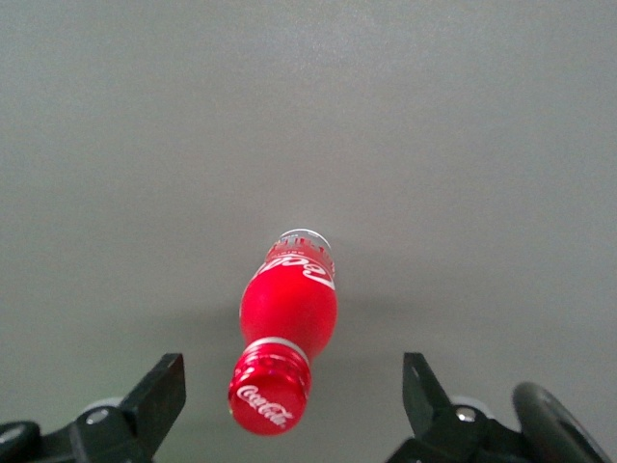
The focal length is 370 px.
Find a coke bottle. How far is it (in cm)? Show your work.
Position in the image: (287, 306)
Edges: (240, 325), (329, 338)
Size in pixels = sqrt((329 - 240)**2 + (338 - 325)**2) = 90 px
True size ~ 4.0 cm
Distance from the camera = focal length * true size / size in pixels = 370 * 4.0 / 90 = 16.4 cm
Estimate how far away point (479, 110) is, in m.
0.286
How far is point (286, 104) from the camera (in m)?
0.286
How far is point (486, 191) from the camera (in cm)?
29.7
